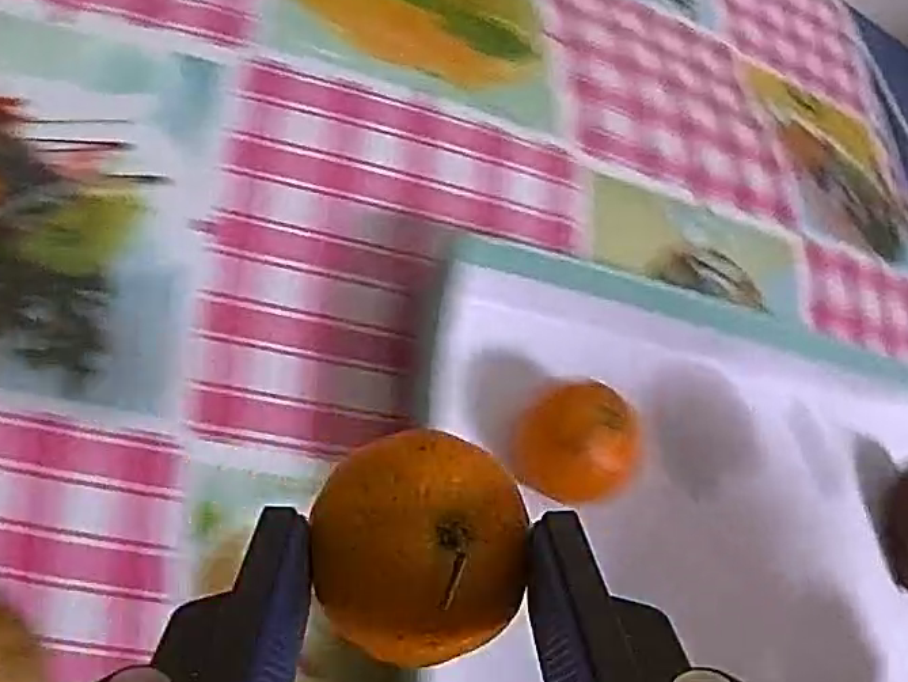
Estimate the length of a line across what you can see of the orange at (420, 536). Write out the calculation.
Physical size ≈ 3.7 cm
Edges: (420, 429), (420, 669)
Size in pixels = 669 − 429 = 240 px
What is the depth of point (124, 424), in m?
0.204
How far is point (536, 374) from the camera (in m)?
0.260
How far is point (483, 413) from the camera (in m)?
0.246
